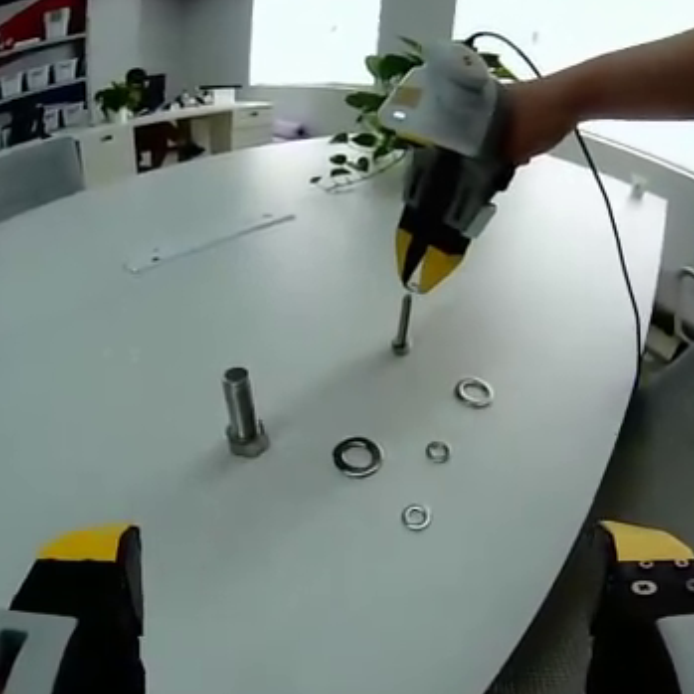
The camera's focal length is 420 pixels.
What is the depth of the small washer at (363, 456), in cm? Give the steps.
Physical size ≈ 3.6 cm
Opposite edges: (333, 456), (382, 456)
Size in the image = 382 - 333 = 49 px
Distance from the camera = focal length · physical size / size in the image = 420 · 3.6 / 49 = 30.9 cm
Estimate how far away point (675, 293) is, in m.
1.301
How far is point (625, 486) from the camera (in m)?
0.287
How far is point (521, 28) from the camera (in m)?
2.029
